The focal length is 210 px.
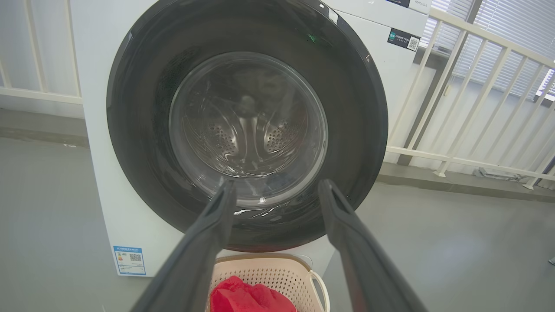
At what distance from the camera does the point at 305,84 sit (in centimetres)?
41.7

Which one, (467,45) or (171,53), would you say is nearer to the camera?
(171,53)

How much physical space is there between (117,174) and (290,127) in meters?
0.377

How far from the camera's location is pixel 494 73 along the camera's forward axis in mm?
1305

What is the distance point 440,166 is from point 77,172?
2229 millimetres

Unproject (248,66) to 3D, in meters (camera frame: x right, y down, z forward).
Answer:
(-0.057, -0.190, 0.398)

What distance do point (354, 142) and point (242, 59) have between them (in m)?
0.273

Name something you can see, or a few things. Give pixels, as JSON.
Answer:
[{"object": "door glass", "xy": [247, 116]}]

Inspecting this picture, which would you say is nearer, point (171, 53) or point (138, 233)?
point (171, 53)

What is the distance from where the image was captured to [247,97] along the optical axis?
43.9 cm

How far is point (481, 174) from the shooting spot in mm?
1707

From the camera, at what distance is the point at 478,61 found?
1274mm

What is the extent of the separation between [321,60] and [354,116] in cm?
12.3

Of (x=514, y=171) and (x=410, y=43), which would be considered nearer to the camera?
(x=410, y=43)

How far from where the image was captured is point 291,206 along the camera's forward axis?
1.672ft

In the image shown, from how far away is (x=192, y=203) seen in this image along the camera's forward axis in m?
0.457

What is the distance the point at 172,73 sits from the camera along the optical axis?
356mm

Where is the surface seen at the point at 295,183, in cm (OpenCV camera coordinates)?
(4.2, 4.3, 51.1)
